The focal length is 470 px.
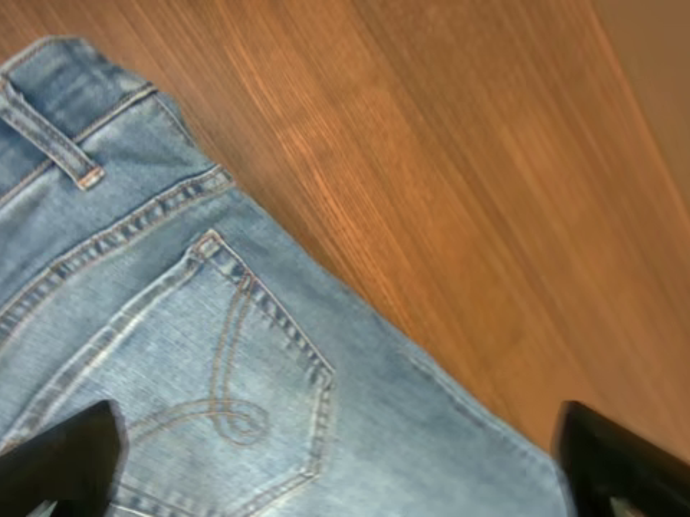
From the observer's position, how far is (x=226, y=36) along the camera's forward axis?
11.64 inches

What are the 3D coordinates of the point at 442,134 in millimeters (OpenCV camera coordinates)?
(75, -97, 363)

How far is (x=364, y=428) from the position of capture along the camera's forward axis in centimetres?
30.9

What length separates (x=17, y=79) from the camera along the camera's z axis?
0.791 feet

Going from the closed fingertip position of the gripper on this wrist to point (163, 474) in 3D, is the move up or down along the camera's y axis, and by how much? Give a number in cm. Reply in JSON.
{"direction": "down", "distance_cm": 8.6}

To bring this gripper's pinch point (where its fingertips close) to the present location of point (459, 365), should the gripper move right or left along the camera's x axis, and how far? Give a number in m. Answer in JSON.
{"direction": "right", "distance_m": 0.087}

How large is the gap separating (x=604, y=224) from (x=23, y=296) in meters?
0.459

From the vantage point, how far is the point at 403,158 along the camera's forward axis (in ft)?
1.133

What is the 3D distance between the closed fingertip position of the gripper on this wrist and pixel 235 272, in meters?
0.198

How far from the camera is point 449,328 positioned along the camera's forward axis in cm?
34.8

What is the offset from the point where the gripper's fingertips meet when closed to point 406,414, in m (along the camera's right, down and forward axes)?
(0.044, 0.075, 0.229)

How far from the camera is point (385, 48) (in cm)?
34.8

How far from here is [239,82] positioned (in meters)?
0.296

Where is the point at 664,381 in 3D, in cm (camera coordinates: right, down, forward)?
(31.4, 12.1, 45.5)

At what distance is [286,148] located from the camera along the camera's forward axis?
306mm

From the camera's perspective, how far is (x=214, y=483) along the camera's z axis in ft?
0.878

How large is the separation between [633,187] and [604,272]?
0.101 metres

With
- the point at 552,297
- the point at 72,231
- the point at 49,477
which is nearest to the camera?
the point at 49,477

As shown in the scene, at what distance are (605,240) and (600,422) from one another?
409 mm

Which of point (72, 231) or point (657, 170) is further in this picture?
point (657, 170)

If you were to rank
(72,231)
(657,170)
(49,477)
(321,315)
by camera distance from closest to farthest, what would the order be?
(49,477) → (72,231) → (321,315) → (657,170)

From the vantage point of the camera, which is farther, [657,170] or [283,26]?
[657,170]

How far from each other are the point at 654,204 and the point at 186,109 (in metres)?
0.458

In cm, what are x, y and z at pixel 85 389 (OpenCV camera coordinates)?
(-13.7, 6.9, 24.4)

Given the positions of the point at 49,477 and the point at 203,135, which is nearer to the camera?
the point at 49,477

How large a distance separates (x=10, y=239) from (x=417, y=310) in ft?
0.819

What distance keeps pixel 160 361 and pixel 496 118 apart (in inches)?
12.50
